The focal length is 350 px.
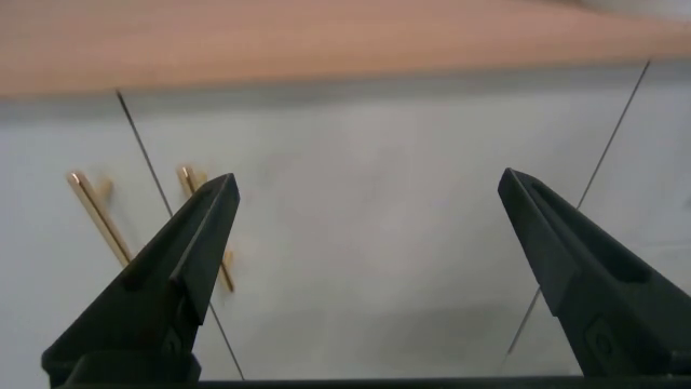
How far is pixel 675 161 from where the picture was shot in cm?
32.0

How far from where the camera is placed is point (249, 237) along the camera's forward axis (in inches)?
12.66

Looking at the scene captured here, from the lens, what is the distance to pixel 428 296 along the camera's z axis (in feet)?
1.354

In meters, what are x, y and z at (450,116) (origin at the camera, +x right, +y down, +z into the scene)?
(0.079, -0.062, 0.263)

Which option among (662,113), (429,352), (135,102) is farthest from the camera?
(429,352)

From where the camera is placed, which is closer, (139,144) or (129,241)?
(139,144)

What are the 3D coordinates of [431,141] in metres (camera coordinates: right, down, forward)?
(0.067, -0.046, 0.276)

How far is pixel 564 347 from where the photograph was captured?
0.551 meters

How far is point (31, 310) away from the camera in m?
0.352

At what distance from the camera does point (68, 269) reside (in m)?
0.322

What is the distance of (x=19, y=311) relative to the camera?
1.150 feet

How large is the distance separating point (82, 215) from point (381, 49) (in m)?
0.269

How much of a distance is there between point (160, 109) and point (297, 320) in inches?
11.09

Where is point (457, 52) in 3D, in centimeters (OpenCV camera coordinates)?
(7.3, -9.6, 23.0)

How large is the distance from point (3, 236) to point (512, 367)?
676 millimetres

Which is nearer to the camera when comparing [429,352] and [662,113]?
[662,113]

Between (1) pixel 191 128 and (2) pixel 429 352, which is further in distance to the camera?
(2) pixel 429 352

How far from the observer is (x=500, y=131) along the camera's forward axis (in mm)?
276

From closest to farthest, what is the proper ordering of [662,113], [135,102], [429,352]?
[135,102] < [662,113] < [429,352]

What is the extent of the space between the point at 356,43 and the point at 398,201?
141 mm

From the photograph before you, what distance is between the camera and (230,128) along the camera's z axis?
0.821 ft

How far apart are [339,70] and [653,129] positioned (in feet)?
0.889

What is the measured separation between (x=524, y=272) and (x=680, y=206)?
168 mm
